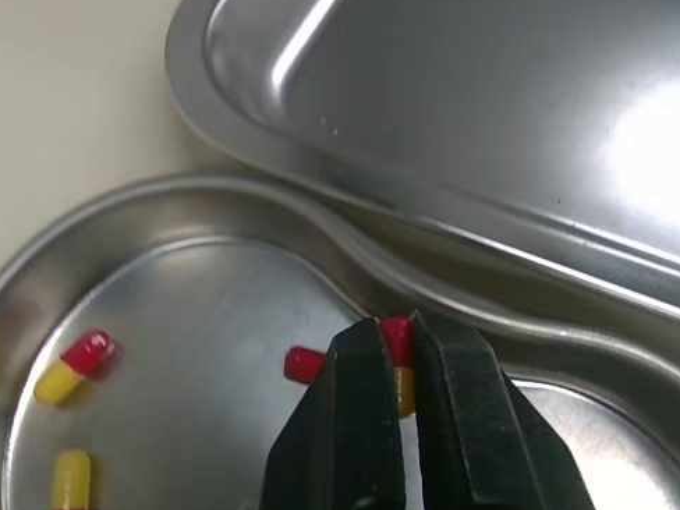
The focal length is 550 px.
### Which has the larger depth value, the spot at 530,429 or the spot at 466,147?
The spot at 466,147

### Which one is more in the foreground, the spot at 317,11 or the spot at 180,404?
The spot at 180,404

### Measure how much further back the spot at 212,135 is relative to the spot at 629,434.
Roughly 2.4 cm

